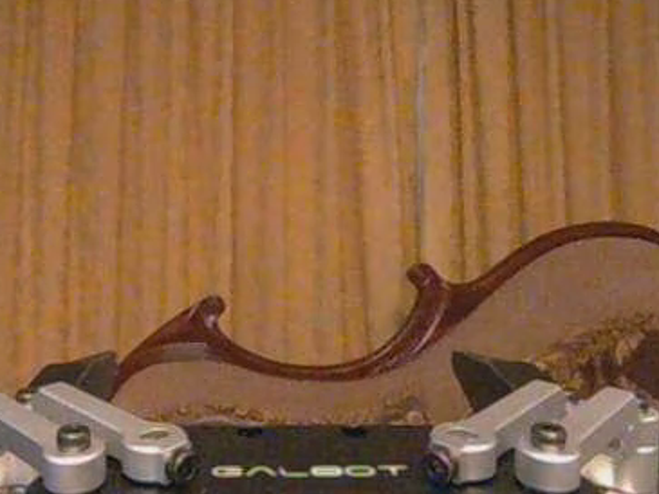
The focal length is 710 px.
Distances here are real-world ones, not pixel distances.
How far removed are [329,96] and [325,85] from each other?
0.039 meters

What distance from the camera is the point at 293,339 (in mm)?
2425

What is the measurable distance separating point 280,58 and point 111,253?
870 millimetres

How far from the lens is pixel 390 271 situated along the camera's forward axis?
7.985ft

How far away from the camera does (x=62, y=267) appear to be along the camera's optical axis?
2.280 meters

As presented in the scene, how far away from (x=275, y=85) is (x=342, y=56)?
25.1 cm

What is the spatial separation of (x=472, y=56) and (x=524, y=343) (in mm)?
1090

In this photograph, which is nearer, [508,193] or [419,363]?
[419,363]

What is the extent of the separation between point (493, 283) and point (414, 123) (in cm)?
72.5

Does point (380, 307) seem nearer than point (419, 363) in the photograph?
No

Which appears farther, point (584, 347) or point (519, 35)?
point (519, 35)

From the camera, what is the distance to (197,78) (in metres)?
2.325

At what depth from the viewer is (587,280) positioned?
1.947m

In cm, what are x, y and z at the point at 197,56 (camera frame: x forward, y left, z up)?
(232.3, 44.3, 64.2)

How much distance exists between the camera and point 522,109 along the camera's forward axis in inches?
99.46

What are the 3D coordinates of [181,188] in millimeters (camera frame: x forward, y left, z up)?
(2328, 495, 197)

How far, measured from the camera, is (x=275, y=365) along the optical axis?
1870 mm

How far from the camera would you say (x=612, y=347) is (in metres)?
1.726

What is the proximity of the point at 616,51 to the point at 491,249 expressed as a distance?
0.846 metres

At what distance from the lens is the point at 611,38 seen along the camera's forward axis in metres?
2.582

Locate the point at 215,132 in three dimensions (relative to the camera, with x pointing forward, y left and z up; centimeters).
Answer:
(234.0, 38.2, 38.6)
